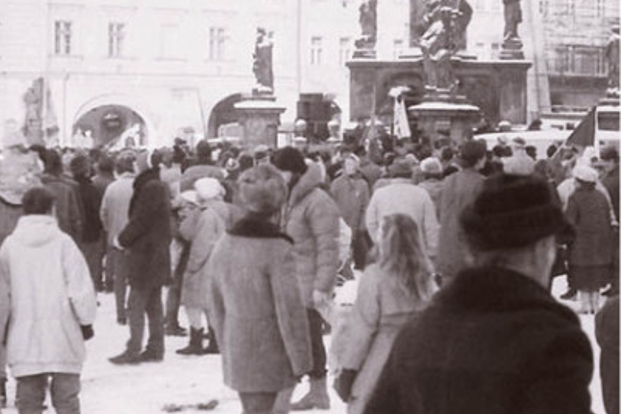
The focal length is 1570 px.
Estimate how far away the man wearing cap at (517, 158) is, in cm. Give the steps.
Edge pixels: (519, 137), (519, 174)
Real size: about 32.9 cm
Size in pixels = 174 - 137 = 37 px
Depth = focal length * real size / size in pixels = 1570 * 32.9 / 37 = 1396.0 cm
